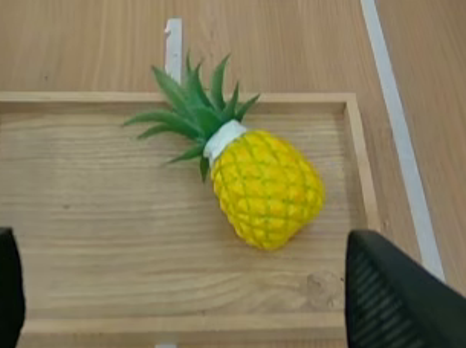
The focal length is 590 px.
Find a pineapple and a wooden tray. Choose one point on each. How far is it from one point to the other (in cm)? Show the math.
Pineapple: pixel (268, 188), depth ≈ 32.3 cm
Wooden tray: pixel (132, 252), depth ≈ 35.5 cm
Difference in the image plane ≈ 9.2 cm
Depth difference = 35.5 - 32.3 = 3.2 cm
Straight-line distance = √(difference in the image plane² + depth difference²) = √(9.2² + 3.2²) = 9.7 cm
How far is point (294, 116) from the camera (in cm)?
42.0
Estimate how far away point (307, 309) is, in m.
0.34
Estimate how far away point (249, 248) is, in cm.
36.1
